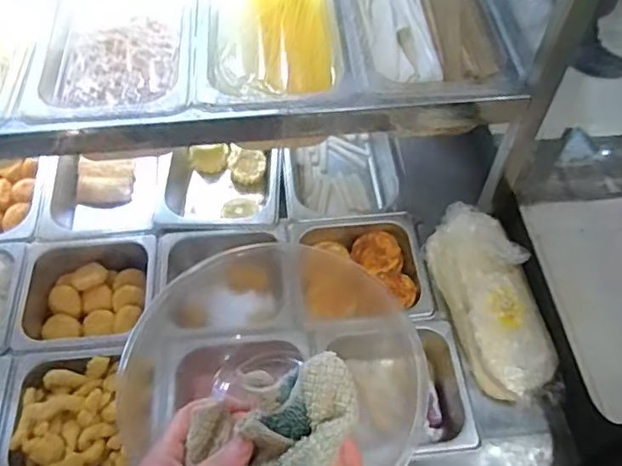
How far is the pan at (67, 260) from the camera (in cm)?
77.8
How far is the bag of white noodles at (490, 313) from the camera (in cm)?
70.6
